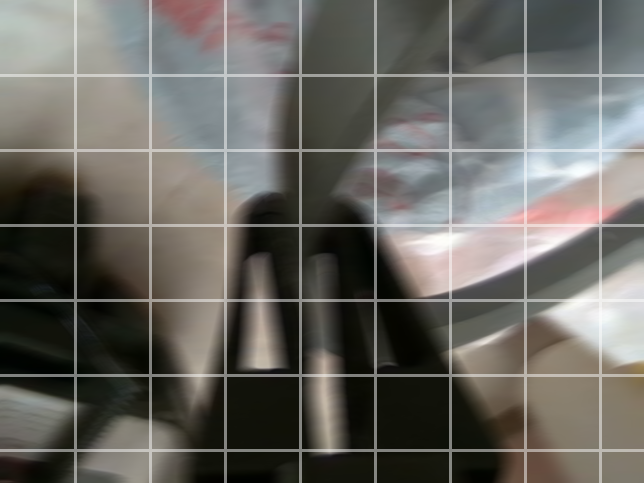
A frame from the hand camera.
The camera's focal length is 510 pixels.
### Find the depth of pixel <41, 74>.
Somewhere near 40.1 cm.

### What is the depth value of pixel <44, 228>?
Maybe 39.7 cm.

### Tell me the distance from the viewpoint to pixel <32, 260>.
It's roughly 37.8 cm from the lens.

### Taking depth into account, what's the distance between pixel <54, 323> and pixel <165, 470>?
I'd say 16.5 cm.

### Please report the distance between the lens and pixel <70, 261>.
Looks like 40.5 cm.

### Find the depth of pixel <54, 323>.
Depth: 33.9 cm.

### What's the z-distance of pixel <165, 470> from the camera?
41.7 cm.

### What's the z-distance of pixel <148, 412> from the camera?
Its depth is about 36.6 cm.

